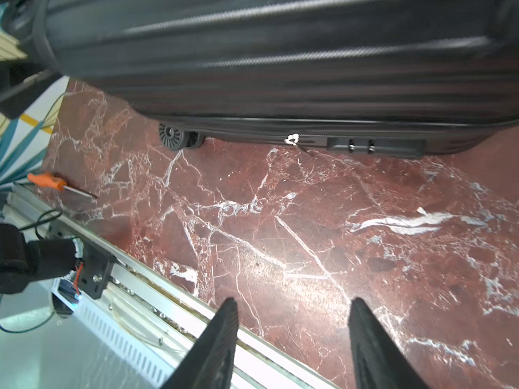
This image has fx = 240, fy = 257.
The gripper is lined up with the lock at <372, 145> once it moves 0.065 metres to the right and 0.021 metres up.
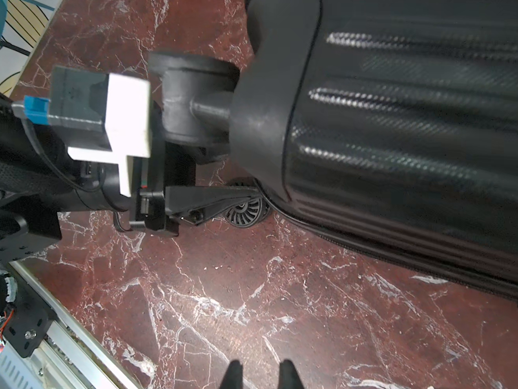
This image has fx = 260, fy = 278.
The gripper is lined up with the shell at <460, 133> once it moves 0.062 metres to the right and 0.074 metres up.
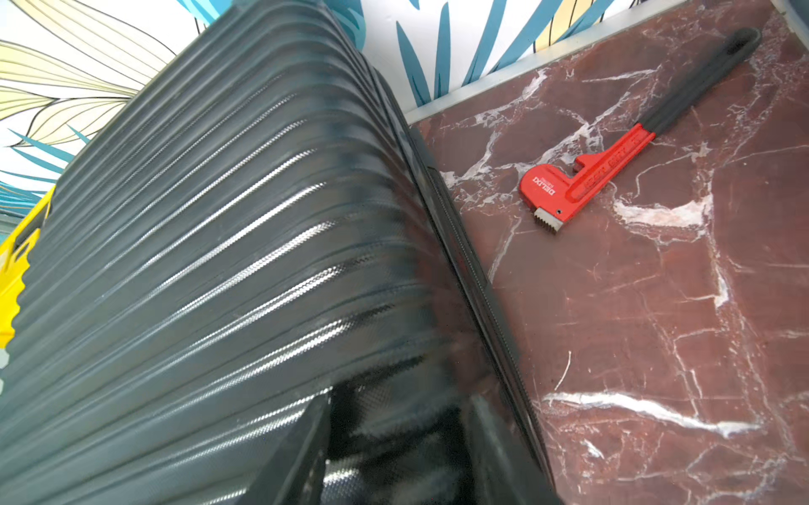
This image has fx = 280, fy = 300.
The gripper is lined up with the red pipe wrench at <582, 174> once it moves 0.168 metres to the right and 0.028 metres up.
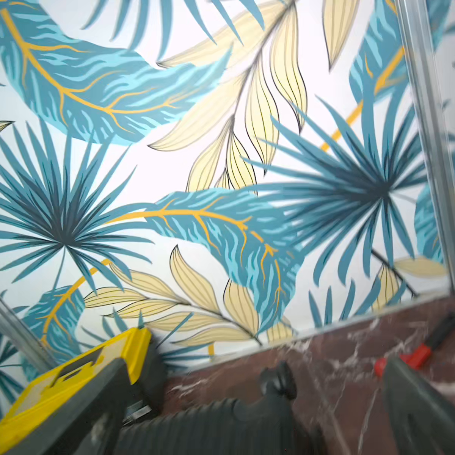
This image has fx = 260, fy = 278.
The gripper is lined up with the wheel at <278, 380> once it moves 0.032 metres to the right and 0.258 metres down.
